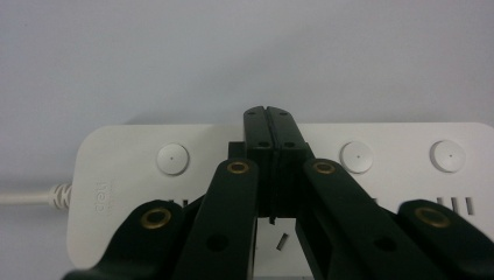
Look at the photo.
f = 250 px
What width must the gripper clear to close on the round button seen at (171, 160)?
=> 1.4 cm.
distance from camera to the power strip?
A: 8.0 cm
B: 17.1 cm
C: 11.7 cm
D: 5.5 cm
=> C: 11.7 cm
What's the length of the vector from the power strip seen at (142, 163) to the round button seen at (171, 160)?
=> 1.4 cm.
